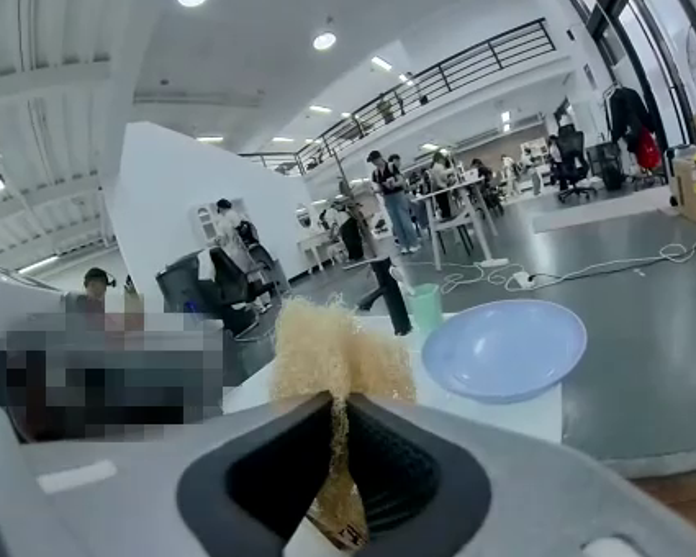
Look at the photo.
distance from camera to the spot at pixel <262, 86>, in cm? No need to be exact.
450 cm
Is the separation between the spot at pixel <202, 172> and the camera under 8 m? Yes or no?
yes
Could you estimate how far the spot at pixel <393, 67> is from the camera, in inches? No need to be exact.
179 in
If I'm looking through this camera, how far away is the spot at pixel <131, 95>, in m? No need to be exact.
1.30 m
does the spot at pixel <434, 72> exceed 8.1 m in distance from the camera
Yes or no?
no
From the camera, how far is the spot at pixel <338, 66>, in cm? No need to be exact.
449 cm
